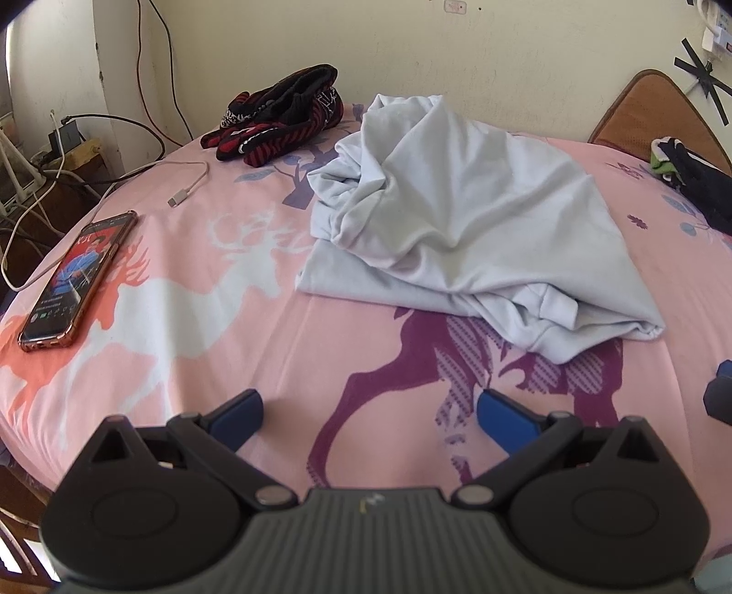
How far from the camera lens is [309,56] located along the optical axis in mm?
461

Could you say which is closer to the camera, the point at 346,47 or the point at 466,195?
the point at 466,195

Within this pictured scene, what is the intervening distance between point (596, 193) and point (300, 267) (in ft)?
0.842

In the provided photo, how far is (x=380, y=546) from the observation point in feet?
0.151

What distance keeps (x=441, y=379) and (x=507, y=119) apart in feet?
1.759

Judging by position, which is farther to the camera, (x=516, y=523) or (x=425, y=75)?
(x=425, y=75)

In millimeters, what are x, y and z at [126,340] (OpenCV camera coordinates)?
(-163, 18, 180)

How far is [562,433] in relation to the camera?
3.20 inches

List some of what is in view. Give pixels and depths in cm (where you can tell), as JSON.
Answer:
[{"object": "red case", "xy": [78, 274]}, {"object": "crumpled pale blue garment", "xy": [462, 229], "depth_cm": 21.3}, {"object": "charging cable", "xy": [187, 191]}, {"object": "red-and-black garment", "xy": [279, 119], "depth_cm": 36.0}, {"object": "pink deer-print bedsheet", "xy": [229, 329], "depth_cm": 18.8}]

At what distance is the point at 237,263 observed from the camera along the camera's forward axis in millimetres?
227

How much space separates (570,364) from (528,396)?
0.037 meters

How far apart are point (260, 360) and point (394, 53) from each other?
541 mm

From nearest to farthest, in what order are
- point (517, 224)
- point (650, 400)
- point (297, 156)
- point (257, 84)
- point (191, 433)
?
point (191, 433)
point (650, 400)
point (517, 224)
point (297, 156)
point (257, 84)

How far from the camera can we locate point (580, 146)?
1.486ft

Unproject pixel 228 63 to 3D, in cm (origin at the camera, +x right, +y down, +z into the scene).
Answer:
(-27.3, -47.0, 46.9)

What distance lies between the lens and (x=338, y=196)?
0.701ft

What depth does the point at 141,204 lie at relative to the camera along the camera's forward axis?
1.007 ft

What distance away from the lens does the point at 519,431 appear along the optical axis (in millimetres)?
108
